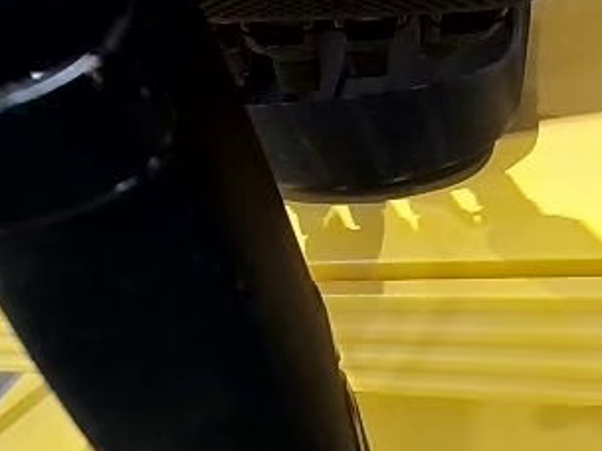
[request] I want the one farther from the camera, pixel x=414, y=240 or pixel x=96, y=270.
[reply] pixel x=414, y=240
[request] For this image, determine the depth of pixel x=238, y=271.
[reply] 0.065 m
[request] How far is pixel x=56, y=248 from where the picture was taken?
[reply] 0.060 m
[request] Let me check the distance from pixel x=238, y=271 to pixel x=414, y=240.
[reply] 0.095 m
